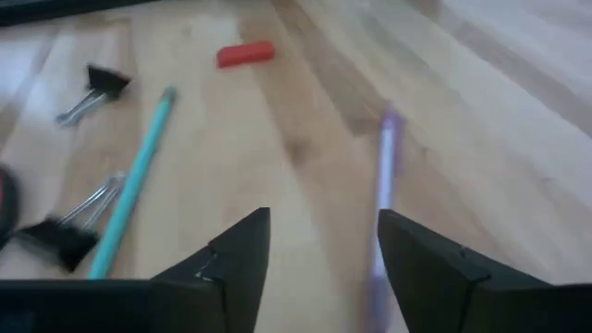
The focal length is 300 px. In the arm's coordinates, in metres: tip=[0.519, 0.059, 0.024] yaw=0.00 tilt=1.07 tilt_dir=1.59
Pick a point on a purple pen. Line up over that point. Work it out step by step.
Purple pen: at (384, 176)
Going straight down, the gripper lands at: (323, 262)
Error right in the picture ≈ 0.036 m
Error up in the picture ≈ 0.048 m
Picture right, in the arm's axes = (cos(yaw), sin(yaw)) = (cos(0.00), sin(0.00)) = (1.000, 0.000)
Picture up, in the arm's axes = (-sin(yaw), cos(yaw)) = (0.000, 1.000)
Move = error right * picture right + error up * picture up = 0.036 * (1.000, 0.000) + 0.048 * (0.000, 1.000) = (0.036, 0.048) m
New position = tip + move = (0.519, 0.059) + (0.036, 0.048) = (0.555, 0.107) m
Length of the move = sqrt(0.036^2 + 0.048^2) = 0.060 m
Lined up already (within 0.02 m)? 0.060 >= 0.02, so no
